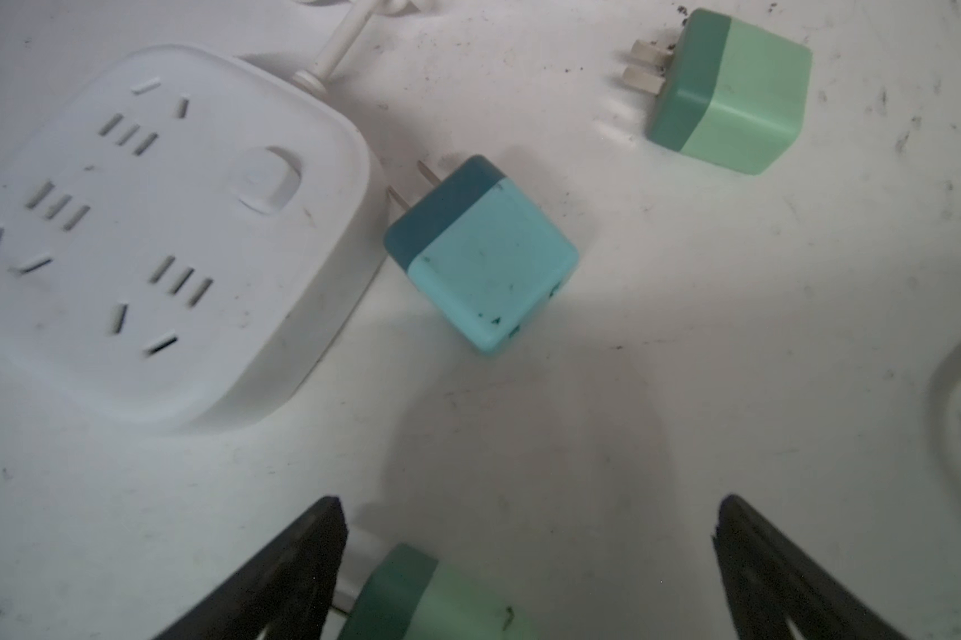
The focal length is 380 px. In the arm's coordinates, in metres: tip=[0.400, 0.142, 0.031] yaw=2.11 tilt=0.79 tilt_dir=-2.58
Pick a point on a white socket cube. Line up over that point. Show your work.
White socket cube: pixel (170, 231)
Going straight down, the gripper lands at: (527, 500)
Gap right in the image ≈ -0.095 m
Gap up in the image ≈ 0.065 m
Image right, in the arm's axes = (cos(yaw), sin(yaw)) = (cos(2.11), sin(2.11)) = (-0.513, 0.858)
Image up, in the arm's axes = (-sin(yaw), cos(yaw)) = (-0.858, -0.513)
Move = gap right * image right + gap up * image up = -0.095 * (-0.513, 0.858) + 0.065 * (-0.858, -0.513) = (-0.007, -0.115) m
Target = tip + move = (0.400, 0.142) + (-0.007, -0.115) = (0.393, 0.027) m
Length of the move = sqrt((-0.007)^2 + (-0.115)^2) = 0.115 m
Lined up before the move (within 0.02 m)? 0.115 >= 0.02, so no
